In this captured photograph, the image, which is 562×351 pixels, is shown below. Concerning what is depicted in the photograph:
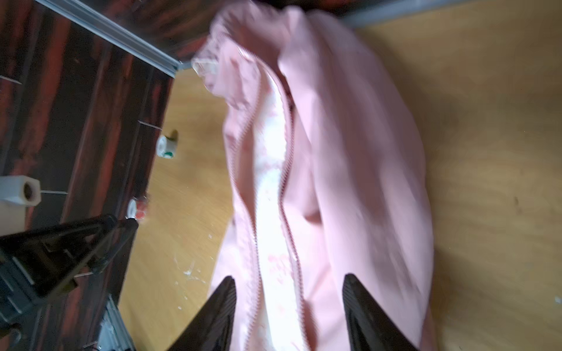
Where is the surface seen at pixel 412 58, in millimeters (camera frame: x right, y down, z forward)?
(143, -123, 224)

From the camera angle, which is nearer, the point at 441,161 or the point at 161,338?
the point at 441,161

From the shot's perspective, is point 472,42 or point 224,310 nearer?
point 224,310

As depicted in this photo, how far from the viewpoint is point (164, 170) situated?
1.811 ft

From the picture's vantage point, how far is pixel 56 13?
0.465m

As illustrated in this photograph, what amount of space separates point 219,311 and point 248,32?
0.295 metres

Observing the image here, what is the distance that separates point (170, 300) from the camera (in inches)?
17.29

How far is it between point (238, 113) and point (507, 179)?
11.33 inches

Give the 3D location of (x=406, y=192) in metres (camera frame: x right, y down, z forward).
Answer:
(0.093, 0.013, 0.154)

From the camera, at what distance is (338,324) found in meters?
0.064

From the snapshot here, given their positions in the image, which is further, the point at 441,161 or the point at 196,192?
the point at 196,192

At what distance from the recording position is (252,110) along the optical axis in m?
0.259

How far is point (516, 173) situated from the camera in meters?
0.163

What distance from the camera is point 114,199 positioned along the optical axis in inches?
24.14

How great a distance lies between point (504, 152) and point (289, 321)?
0.250 m

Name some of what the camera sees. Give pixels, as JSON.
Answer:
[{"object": "jacket", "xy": [350, 182]}]

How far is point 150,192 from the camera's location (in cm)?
58.9

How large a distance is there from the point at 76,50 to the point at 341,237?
2.472 ft
